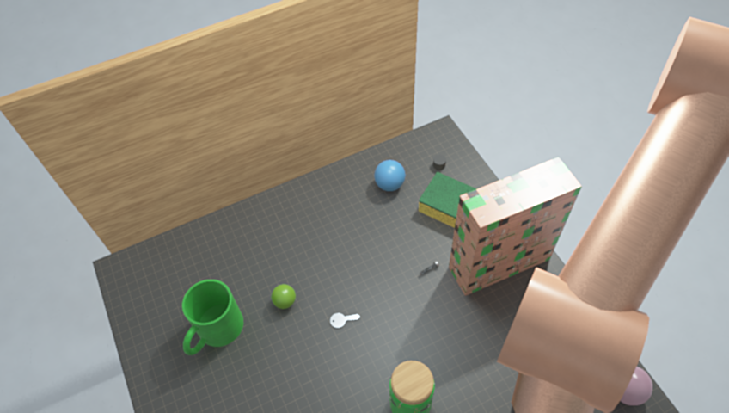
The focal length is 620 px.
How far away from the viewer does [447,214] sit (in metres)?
1.082

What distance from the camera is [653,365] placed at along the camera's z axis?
5.672 feet

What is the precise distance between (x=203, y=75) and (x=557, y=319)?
830 mm

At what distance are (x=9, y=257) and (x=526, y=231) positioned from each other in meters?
1.765

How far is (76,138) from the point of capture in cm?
107.5

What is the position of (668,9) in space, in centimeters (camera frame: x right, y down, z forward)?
(125.1, -81.2, 254.3)

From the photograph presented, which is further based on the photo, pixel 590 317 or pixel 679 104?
pixel 679 104

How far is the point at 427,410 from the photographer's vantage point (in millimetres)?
892

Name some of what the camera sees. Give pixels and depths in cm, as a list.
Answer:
- mug (207,310): 102.9 cm
- ball (389,175): 111.0 cm
- key (341,319): 101.2 cm

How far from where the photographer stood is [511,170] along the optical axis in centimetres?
211.9

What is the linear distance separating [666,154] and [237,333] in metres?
0.722

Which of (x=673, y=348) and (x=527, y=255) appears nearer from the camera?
(x=527, y=255)

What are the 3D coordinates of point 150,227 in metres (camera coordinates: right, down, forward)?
(-0.466, 0.046, 1.343)

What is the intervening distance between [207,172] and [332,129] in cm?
28.7

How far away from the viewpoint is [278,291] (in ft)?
3.296

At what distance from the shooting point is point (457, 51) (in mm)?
2453

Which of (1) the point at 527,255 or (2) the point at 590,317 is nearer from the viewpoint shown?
(2) the point at 590,317

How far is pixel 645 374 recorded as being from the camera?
35.23 inches
